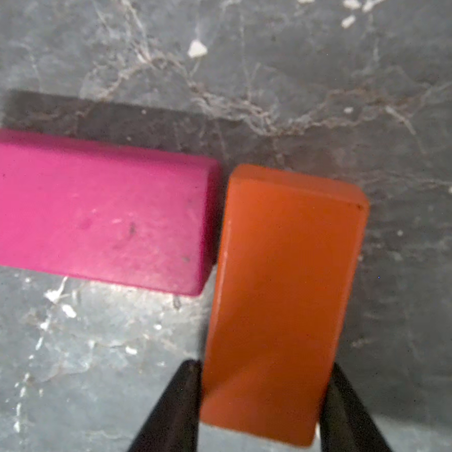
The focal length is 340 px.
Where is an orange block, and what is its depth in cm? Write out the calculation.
Location: (294, 217)
Edges: (215, 291), (343, 318)
Apparent size = √((343 − 215)² + (318 − 291)²) = 131 px
True size ≈ 2.9 cm
Depth = focal length × true size ÷ apparent size = 340 × 2.9 ÷ 131 = 7.5 cm
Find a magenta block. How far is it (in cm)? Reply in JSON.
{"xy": [64, 207], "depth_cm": 7.8}
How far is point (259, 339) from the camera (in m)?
0.078
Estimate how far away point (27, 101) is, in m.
0.090
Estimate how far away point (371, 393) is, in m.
0.098
